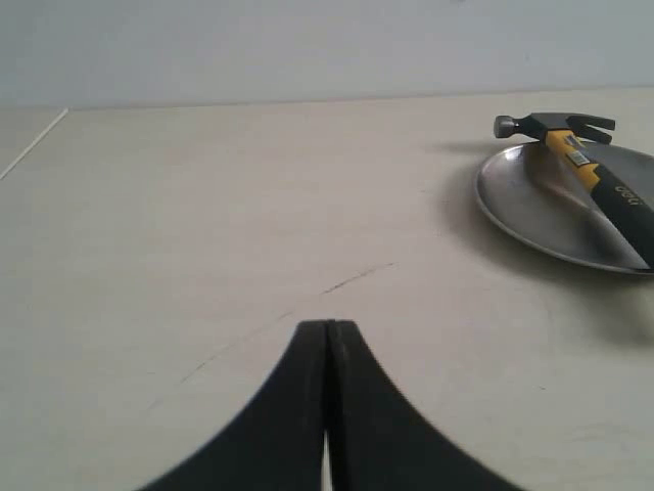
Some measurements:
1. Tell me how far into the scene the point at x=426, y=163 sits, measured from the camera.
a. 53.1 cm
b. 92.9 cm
a
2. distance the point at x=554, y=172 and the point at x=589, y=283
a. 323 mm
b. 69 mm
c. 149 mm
c
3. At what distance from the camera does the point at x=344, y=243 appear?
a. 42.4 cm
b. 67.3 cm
a
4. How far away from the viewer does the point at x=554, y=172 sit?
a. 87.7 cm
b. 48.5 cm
b
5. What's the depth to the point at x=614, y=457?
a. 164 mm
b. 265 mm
b
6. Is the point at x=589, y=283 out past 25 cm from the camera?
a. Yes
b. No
a
